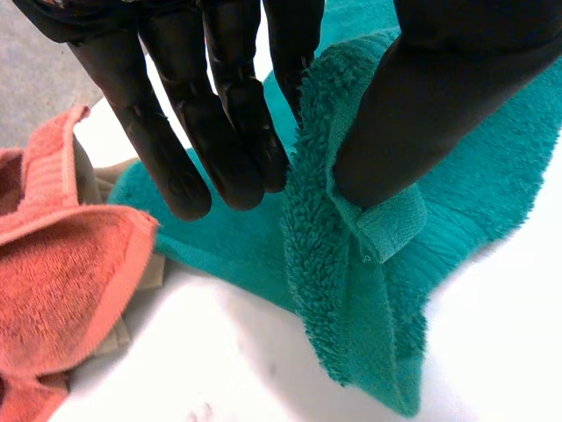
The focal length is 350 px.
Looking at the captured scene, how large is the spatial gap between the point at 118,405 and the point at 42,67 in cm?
56.7

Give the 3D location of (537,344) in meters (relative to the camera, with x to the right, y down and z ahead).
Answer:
(0.101, 0.051, 0.135)

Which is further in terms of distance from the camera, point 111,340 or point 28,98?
point 28,98

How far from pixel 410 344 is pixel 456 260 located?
0.045 m

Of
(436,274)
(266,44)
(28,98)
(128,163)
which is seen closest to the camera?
(436,274)

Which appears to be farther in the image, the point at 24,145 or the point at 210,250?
the point at 24,145

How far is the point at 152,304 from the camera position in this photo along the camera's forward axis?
0.235 metres

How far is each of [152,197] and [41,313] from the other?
0.322 ft

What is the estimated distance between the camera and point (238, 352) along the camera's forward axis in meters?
0.186

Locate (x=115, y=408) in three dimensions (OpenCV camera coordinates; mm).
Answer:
(-98, 115, 201)

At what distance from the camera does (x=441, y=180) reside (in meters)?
0.181

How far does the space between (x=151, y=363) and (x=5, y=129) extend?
1.748ft

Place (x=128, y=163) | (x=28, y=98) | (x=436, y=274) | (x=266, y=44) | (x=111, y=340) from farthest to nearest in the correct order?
(x=28, y=98)
(x=266, y=44)
(x=128, y=163)
(x=111, y=340)
(x=436, y=274)

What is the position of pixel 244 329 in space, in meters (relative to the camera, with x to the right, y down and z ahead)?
(-0.021, 0.064, 0.192)

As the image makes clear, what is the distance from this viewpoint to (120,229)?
20.0cm

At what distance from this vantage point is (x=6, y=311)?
169 millimetres

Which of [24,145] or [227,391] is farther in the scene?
[24,145]

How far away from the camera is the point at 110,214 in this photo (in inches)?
7.75

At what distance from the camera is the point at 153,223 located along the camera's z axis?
0.194 m

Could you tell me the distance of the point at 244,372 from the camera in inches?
7.00

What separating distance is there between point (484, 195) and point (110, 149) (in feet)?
1.373

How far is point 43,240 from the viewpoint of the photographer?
186 mm

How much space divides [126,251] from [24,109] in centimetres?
50.7
